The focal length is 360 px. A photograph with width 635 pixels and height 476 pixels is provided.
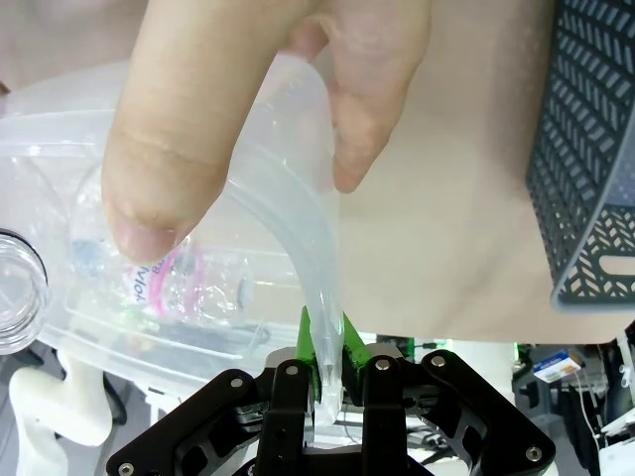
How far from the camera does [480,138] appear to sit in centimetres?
26.5

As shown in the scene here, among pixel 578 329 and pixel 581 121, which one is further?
pixel 578 329

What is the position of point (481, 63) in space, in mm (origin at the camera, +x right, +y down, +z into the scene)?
(119, -132, 221)

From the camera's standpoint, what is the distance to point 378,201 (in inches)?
13.01

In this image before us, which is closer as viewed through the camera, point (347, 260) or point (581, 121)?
point (581, 121)

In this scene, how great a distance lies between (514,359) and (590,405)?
6.105 feet

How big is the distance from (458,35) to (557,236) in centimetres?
15.6

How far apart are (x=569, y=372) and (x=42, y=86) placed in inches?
80.40

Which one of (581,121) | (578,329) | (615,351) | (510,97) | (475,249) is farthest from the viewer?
(615,351)

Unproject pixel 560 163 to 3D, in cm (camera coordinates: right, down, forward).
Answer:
(16.8, -5.7, 20.7)

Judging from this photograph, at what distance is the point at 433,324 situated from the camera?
465 millimetres

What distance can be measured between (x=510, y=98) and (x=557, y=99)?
0.041 meters

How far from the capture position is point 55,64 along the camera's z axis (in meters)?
0.254

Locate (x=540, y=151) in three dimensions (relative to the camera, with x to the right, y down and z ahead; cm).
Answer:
(17.8, -7.6, 24.4)

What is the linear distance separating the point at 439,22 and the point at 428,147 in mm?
105

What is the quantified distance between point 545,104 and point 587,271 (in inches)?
5.33

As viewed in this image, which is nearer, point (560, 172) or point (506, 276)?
point (560, 172)

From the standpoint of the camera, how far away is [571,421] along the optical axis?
180.3cm

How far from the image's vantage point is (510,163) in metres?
0.275

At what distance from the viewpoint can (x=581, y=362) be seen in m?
1.336

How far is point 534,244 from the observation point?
33.5 centimetres

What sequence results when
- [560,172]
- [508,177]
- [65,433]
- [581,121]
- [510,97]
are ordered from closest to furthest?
[581,121], [560,172], [510,97], [508,177], [65,433]

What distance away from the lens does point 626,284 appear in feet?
0.708
